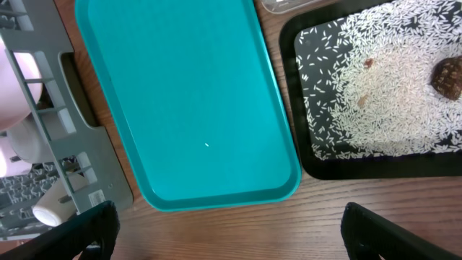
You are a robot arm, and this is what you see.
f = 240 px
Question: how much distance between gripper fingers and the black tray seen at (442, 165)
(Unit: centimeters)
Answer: 27.6 cm.

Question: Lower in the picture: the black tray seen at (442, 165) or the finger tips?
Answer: The finger tips.

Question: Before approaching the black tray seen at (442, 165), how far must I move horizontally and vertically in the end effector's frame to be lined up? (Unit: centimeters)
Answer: 22.8 cm to the right; 6.7 cm down.

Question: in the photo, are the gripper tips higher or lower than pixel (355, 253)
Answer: Higher.

